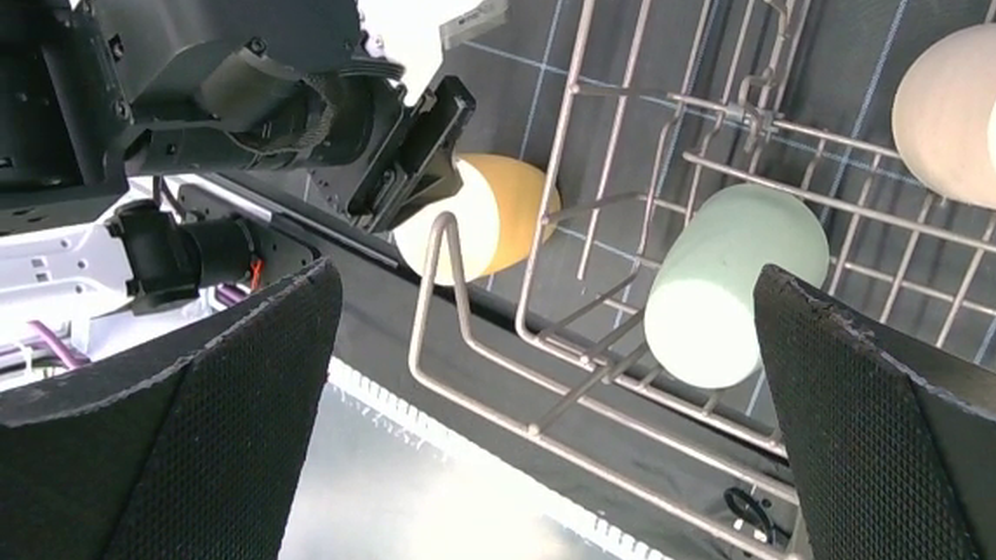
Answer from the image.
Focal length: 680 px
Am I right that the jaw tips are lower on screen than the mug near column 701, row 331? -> no
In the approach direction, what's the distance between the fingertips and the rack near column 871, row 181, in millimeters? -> 176
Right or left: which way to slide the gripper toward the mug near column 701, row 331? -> right
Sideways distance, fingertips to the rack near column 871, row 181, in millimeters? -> 184 right
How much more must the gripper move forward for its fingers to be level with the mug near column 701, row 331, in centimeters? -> 6.0
